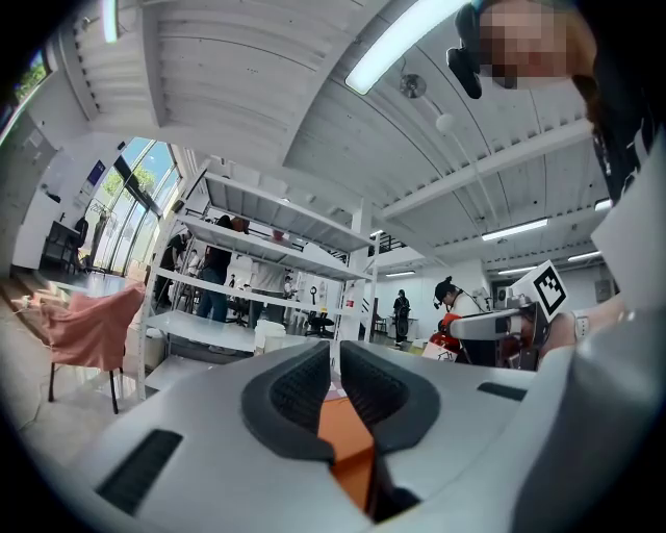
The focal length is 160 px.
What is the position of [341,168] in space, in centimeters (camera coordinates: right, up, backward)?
(10.9, 139.3, -201.7)

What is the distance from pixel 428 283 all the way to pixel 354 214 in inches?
149.46

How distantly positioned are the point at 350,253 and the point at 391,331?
4.235 m

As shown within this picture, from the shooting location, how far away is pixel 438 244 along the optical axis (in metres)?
3.526

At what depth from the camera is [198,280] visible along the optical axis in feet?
2.925

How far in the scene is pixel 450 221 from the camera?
2.597 meters

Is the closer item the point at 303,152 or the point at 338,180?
the point at 303,152

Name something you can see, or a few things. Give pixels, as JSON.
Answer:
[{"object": "orange box", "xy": [351, 451]}]

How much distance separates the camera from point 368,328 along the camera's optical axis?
64.95 inches

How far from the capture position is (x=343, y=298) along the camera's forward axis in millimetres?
2107

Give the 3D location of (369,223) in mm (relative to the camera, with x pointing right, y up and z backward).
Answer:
(585, 702, -2486)

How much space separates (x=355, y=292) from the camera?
1989 millimetres

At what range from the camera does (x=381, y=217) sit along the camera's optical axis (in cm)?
269.1

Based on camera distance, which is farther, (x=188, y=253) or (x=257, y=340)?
(x=188, y=253)

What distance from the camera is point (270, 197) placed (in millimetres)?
1263

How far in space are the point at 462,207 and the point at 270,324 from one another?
10.403 feet

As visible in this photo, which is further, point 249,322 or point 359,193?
point 359,193

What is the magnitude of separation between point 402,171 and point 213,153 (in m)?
2.519
